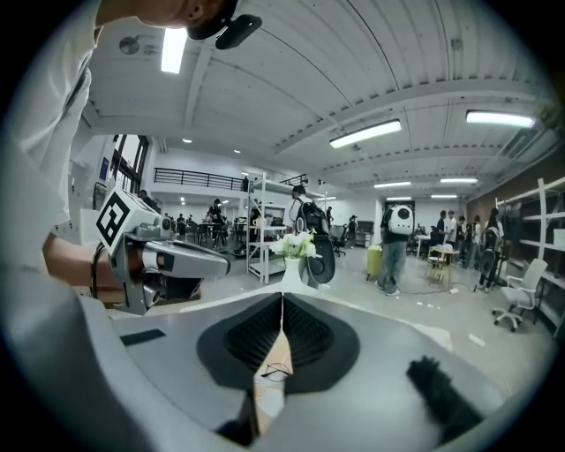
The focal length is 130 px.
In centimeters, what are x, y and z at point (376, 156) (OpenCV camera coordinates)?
(221.1, -171.2, 270.9)

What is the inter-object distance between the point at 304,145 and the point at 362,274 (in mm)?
3142

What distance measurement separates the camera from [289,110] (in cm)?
169.3

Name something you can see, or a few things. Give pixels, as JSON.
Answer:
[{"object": "glasses", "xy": [274, 372]}]

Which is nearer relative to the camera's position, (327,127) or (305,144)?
(327,127)

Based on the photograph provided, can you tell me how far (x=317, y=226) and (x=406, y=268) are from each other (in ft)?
10.282

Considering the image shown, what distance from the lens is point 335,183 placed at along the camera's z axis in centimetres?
426.6

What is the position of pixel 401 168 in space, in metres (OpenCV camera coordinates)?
(3.234, -1.632, 2.900)

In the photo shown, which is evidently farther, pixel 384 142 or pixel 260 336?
pixel 384 142

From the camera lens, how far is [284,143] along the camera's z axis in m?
2.563

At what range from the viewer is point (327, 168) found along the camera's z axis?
376.8 cm

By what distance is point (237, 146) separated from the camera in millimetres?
2373

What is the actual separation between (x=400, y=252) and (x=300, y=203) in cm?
173.2

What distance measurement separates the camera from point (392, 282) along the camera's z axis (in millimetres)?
1753

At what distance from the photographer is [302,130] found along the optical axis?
216.3cm

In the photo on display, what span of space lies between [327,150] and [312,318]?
340.9 centimetres

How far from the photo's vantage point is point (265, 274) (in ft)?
7.390

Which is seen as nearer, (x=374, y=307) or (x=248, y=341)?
(x=248, y=341)
